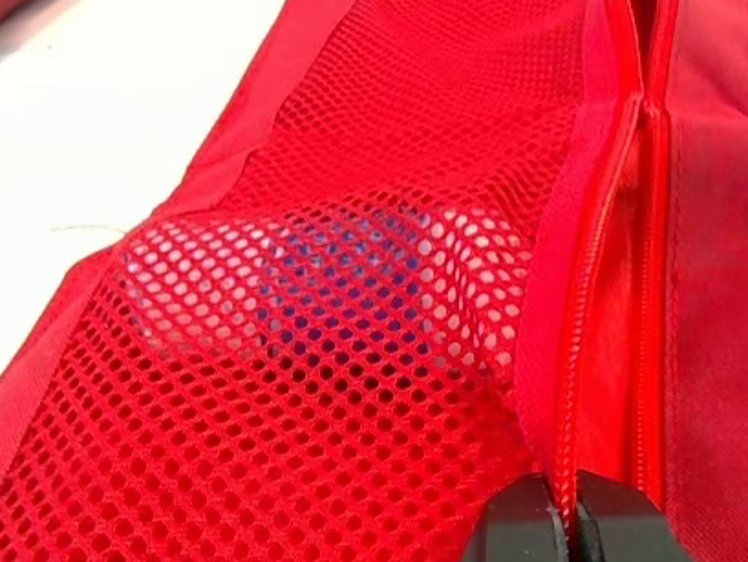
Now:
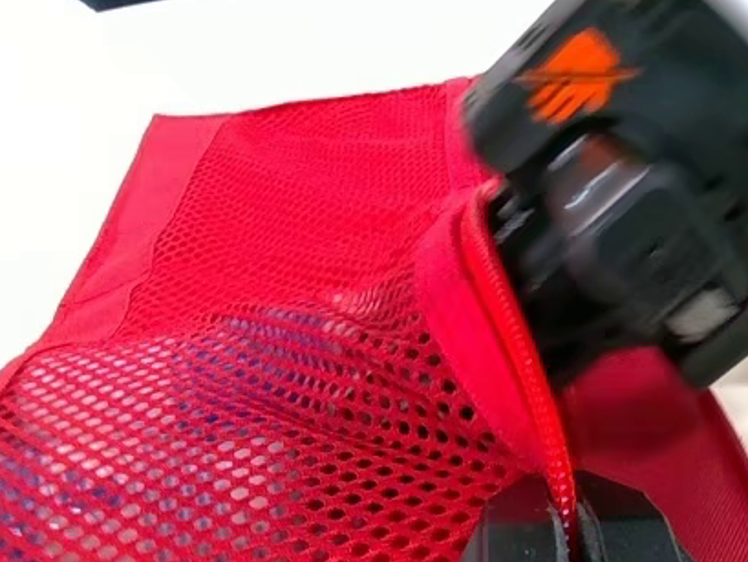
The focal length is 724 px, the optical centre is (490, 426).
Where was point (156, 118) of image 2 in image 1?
out of view
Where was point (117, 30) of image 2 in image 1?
out of view
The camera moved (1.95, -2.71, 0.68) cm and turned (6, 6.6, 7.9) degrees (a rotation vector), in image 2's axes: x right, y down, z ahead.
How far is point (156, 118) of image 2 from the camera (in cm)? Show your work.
Match in image 1: out of view, so can't triangulate
Depth ≈ 28.0 cm
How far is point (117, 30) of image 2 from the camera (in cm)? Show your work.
Match in image 1: out of view, so can't triangulate
Depth ≈ 41.6 cm
